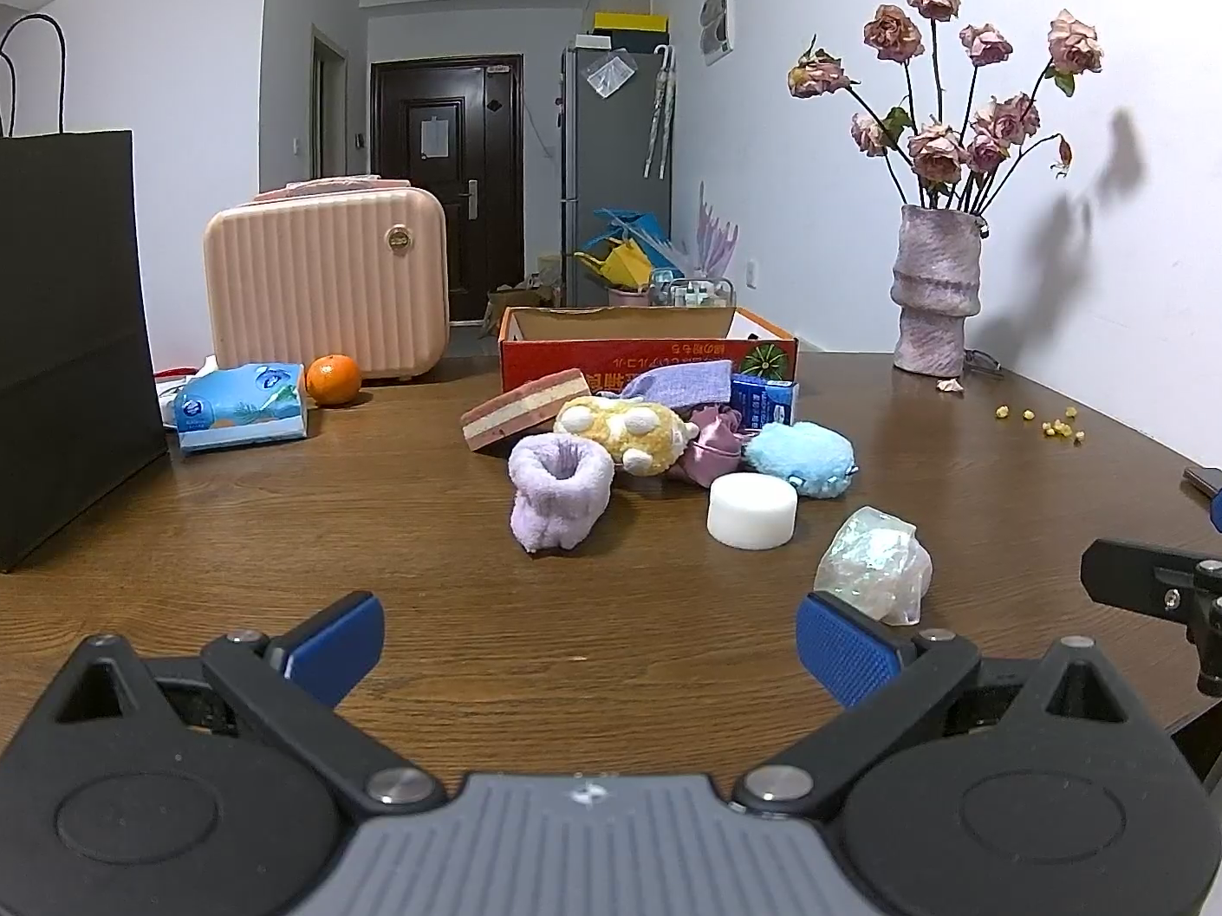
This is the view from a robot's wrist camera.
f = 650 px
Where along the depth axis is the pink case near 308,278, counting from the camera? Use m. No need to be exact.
It's about 0.71 metres away.
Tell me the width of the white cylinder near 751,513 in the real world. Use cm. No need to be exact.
Just about 6 centimetres.
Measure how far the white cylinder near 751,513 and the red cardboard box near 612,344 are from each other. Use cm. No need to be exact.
Just about 32 centimetres.
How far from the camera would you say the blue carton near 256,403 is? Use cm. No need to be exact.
Approximately 57 centimetres.
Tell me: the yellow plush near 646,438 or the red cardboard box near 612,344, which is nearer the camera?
The yellow plush, I think.
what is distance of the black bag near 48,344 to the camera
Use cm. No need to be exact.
About 38 centimetres from the camera.
